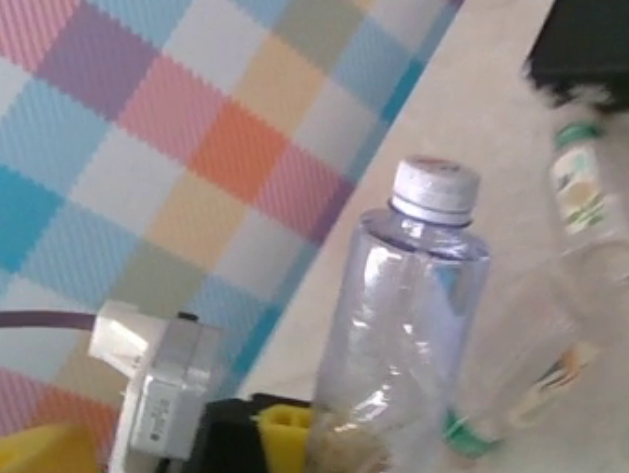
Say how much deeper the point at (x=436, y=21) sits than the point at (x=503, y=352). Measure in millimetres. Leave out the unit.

402

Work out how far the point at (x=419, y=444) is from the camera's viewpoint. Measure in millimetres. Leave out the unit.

303

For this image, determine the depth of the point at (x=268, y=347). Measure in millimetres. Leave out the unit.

809

